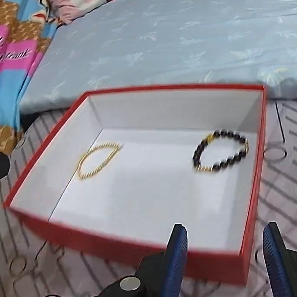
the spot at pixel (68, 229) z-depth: 0.199 meters
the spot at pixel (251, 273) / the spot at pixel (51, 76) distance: 0.486 meters
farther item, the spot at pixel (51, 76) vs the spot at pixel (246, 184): The spot at pixel (51, 76)
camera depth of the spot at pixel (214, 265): 0.159 meters
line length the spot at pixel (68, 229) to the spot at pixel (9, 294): 0.142 meters
